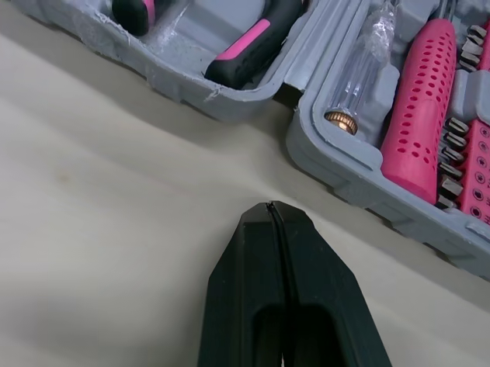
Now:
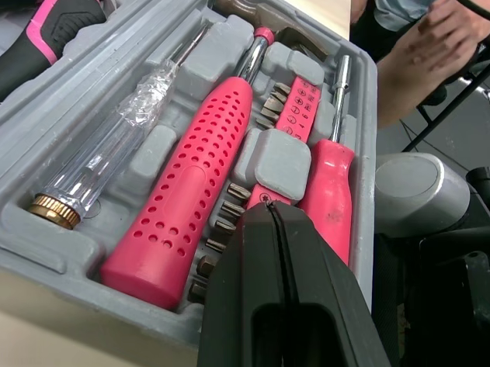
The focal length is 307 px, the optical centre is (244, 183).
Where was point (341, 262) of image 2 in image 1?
on the gripper
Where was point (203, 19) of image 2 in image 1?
out of view
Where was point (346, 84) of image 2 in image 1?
out of view
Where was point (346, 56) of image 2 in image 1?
out of view
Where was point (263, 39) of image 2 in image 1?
out of view
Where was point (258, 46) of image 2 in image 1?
out of view
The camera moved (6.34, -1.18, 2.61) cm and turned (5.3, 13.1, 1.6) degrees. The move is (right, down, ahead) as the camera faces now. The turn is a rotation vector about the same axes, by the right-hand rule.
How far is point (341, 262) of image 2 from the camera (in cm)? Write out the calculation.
In image 1: it moves with the camera, so can't triangulate
Estimated depth ≈ 6.7 cm
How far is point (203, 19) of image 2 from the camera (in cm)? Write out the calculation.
In image 1: out of view, so can't triangulate
Estimated depth ≈ 15.5 cm
